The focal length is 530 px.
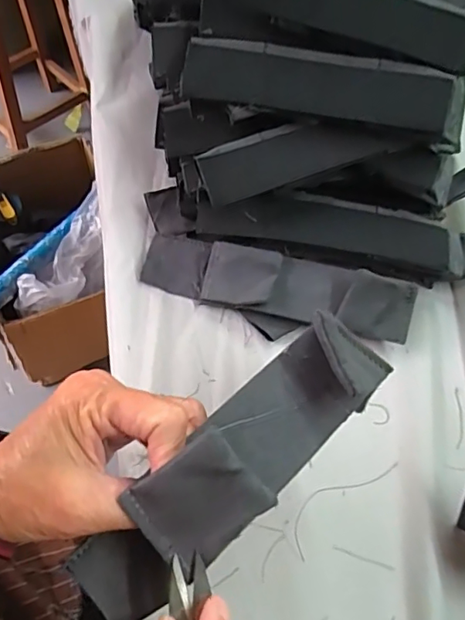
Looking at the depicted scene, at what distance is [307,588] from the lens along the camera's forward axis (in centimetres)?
31.8

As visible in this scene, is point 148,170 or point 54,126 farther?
point 54,126

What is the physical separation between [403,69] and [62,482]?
1.150 feet

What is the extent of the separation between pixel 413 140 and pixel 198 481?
311mm

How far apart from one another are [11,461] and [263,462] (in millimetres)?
109

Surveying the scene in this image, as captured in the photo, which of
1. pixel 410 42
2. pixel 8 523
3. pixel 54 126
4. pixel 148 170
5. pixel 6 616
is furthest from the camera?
pixel 54 126

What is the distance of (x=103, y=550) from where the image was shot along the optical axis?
23.3cm

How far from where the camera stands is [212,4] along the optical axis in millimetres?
378

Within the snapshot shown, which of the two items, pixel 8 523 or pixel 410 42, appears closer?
pixel 8 523

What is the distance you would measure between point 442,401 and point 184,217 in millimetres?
236

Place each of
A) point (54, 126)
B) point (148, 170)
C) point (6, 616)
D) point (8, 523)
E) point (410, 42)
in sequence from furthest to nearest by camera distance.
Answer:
point (54, 126), point (148, 170), point (410, 42), point (6, 616), point (8, 523)

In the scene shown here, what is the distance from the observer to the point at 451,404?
387 millimetres

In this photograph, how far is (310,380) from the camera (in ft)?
0.89

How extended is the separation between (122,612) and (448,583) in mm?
208

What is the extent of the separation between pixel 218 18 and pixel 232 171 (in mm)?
106

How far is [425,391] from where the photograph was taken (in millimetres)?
392

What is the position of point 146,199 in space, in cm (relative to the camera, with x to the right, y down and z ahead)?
(-7.1, -8.9, 43.3)

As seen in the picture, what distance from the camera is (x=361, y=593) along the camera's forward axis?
1.051 feet

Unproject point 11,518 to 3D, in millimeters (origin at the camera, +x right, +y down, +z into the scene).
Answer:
(-92, 87, 212)

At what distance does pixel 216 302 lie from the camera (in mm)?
399

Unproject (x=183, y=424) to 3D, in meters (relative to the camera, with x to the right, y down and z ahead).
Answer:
(-0.021, 0.047, 0.218)

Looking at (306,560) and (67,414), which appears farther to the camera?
(306,560)

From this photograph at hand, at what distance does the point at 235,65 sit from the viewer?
38.5cm
